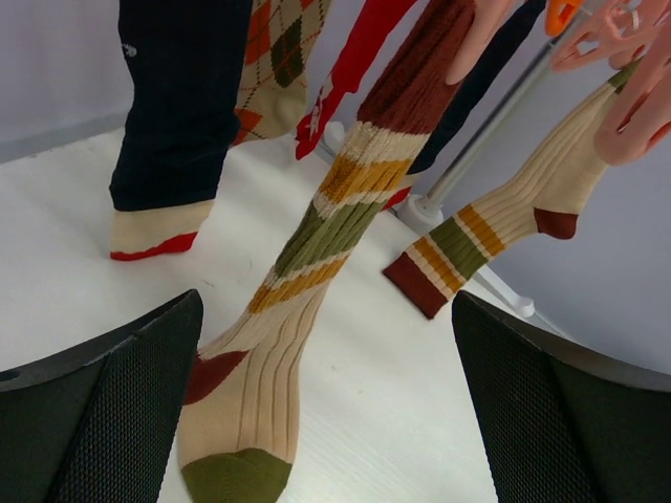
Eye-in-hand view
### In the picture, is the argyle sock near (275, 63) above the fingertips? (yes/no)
yes

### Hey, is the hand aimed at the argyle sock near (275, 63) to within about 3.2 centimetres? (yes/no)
no

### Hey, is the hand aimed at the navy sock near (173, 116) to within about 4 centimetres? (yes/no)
no

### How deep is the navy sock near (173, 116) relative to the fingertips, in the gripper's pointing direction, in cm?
11.0 centimetres

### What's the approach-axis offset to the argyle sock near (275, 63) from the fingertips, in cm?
24.5 centimetres

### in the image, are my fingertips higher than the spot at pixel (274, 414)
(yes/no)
yes

